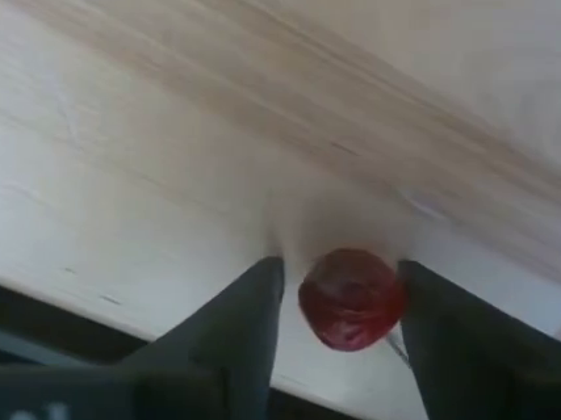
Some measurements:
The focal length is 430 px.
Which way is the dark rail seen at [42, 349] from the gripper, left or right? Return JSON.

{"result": "left"}

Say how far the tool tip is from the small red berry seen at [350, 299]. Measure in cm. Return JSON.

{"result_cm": 1.9}

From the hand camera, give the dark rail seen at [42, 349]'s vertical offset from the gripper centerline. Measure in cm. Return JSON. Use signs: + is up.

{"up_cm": -2.3}

